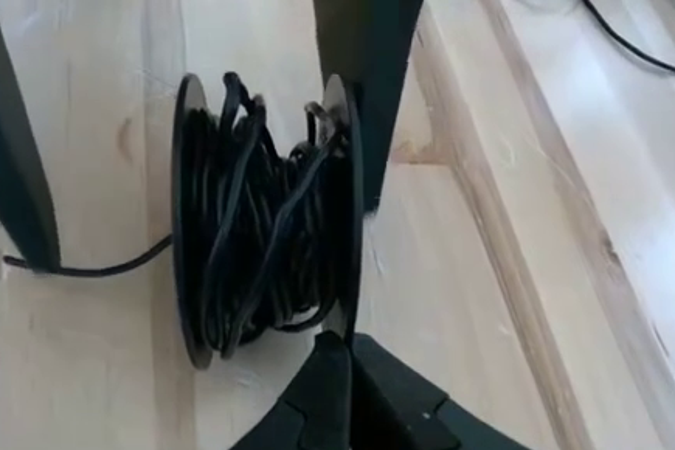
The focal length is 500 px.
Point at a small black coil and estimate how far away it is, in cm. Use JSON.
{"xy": [259, 216], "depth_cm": 10.7}
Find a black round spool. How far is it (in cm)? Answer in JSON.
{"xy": [346, 180], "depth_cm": 10.6}
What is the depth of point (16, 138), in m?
0.10
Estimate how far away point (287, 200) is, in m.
0.11
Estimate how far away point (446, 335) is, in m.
0.16
